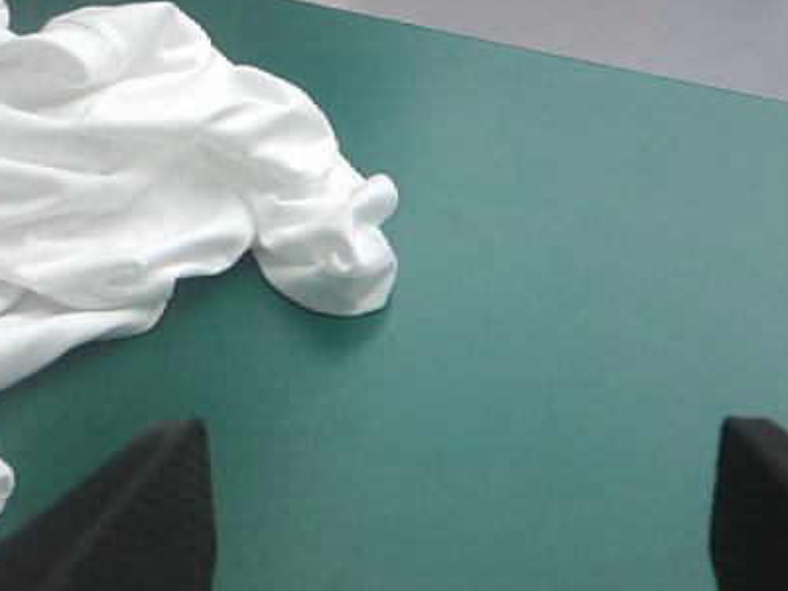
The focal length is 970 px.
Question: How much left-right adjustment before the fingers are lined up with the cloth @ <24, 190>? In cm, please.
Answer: Left: 15.7cm

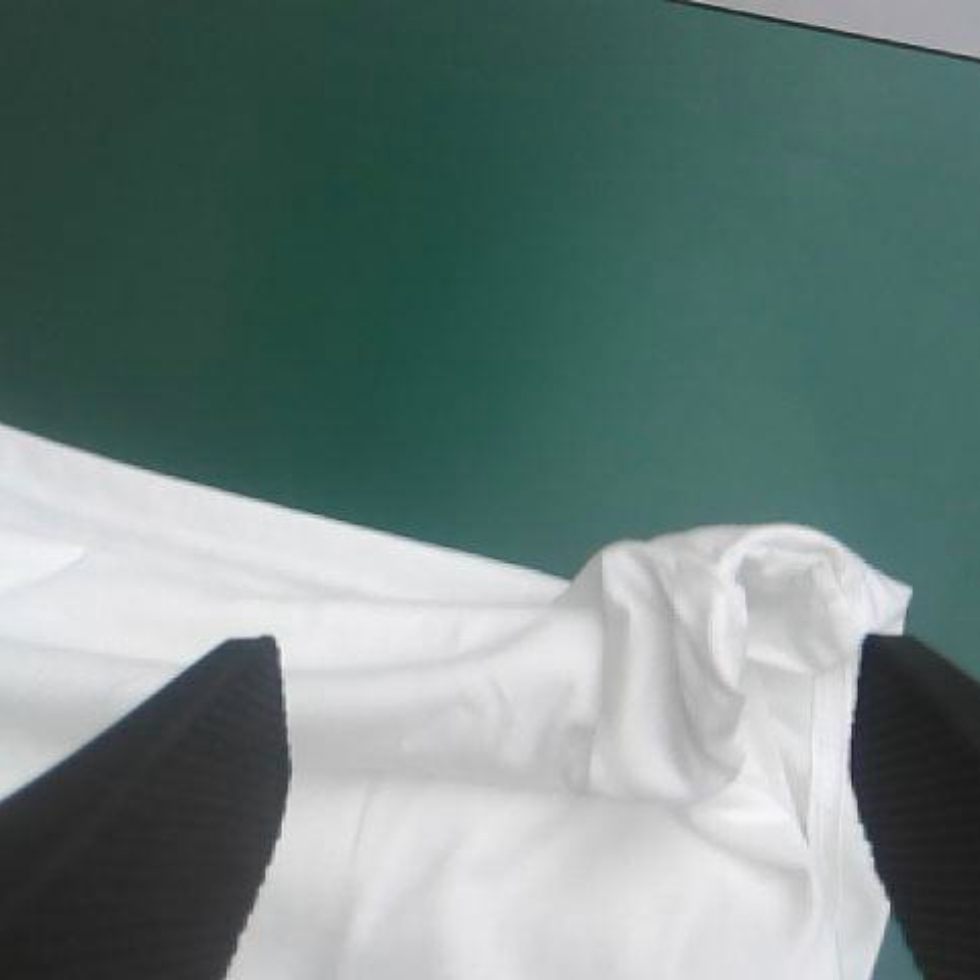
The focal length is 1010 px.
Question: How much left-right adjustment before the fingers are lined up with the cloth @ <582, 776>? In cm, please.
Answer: Right: 0.7cm

